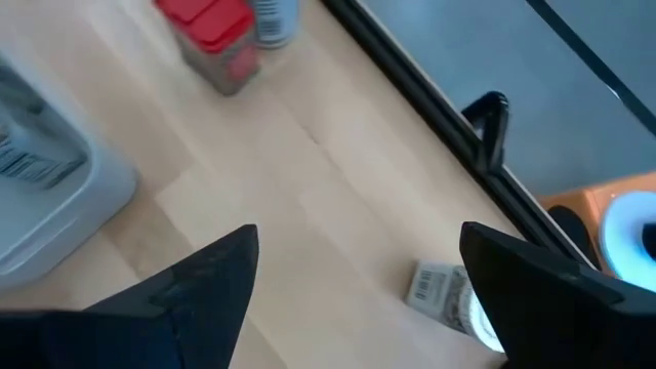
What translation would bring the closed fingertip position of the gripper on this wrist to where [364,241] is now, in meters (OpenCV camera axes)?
(0.023, 0.033, 0.194)

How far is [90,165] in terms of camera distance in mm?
284

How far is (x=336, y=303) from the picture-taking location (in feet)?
0.953

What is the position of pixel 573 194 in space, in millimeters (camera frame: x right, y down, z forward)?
(793, 31, 1067)

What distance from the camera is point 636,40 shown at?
148.3 centimetres

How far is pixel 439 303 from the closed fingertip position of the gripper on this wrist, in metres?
0.165

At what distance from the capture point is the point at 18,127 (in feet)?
0.718

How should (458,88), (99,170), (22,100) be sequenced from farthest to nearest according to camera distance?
(458,88) → (22,100) → (99,170)

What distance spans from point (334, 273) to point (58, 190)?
24.4cm

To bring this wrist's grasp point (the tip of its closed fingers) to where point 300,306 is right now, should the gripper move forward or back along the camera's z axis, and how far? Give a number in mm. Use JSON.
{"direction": "forward", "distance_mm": 177}

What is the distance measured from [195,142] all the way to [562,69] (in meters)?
1.647

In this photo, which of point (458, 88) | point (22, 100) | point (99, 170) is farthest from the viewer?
point (458, 88)

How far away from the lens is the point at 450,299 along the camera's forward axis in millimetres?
229

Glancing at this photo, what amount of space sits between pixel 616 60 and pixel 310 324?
1855 mm

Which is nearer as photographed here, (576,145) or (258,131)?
(258,131)

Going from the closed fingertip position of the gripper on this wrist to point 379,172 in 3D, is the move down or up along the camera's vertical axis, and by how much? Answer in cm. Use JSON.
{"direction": "up", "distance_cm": 3.0}

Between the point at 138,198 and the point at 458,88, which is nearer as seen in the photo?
the point at 138,198

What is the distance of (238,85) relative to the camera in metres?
0.301

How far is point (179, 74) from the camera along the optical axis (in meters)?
0.308

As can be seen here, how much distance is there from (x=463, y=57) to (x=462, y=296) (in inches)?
54.65

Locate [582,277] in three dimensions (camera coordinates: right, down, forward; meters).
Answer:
(0.053, 0.019, 0.069)

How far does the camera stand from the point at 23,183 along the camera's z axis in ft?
0.903

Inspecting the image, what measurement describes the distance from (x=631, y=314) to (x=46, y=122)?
1.248 feet

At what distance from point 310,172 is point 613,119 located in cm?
166.2

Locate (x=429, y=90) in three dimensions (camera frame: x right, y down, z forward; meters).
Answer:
(0.098, -0.089, 0.317)

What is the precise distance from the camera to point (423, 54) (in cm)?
135.7

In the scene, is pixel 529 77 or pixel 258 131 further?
pixel 529 77
